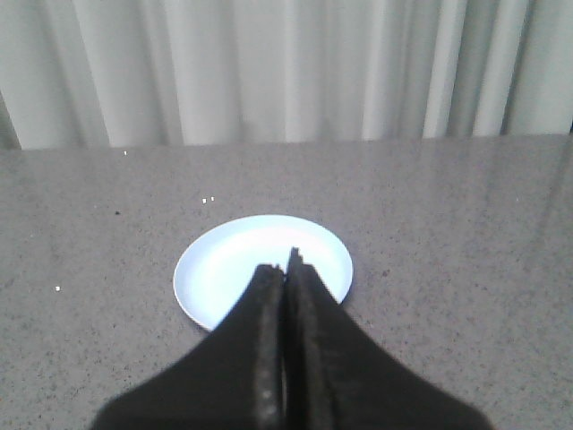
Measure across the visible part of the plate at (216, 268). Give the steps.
Actual size: about 18.2 cm
Edges: (173, 284), (345, 248)
Size in pixels = sqrt((345 - 173)^2 + (284 - 248)^2) = 176 px
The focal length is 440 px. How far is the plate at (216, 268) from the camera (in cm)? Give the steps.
Depth = focal length * actual size / size in pixels = 440 * 18.2 / 176 = 45.5 cm
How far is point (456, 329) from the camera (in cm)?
39.9
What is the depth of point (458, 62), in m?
0.70
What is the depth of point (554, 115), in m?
0.73
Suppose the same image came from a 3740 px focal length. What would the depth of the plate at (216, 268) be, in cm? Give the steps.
Depth = focal length * actual size / size in pixels = 3740 * 18.2 / 176 = 386.8 cm
